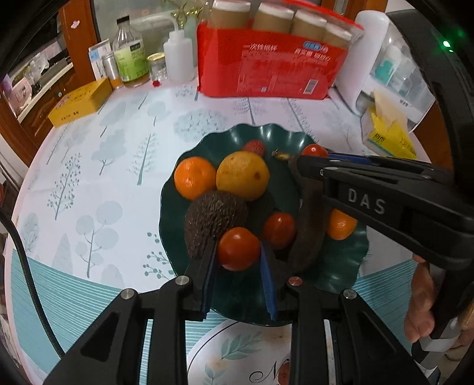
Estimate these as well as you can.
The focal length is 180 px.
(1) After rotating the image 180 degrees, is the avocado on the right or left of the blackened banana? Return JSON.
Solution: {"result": "right"}
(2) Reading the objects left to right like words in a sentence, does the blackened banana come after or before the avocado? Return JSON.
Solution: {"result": "after"}
